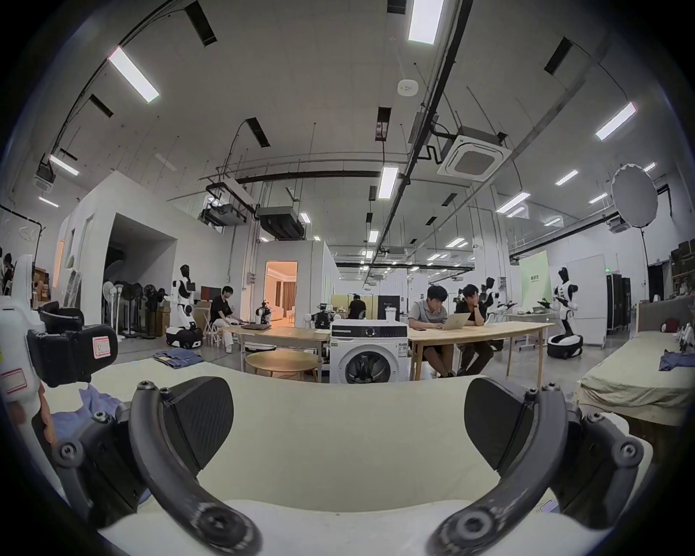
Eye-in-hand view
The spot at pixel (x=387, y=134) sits four hundred fifty-two centimetres from the camera.
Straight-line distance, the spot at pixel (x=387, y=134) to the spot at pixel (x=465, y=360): five hundred thirty-six centimetres.
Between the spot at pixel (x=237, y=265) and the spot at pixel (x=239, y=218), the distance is one hundred forty-nine centimetres.
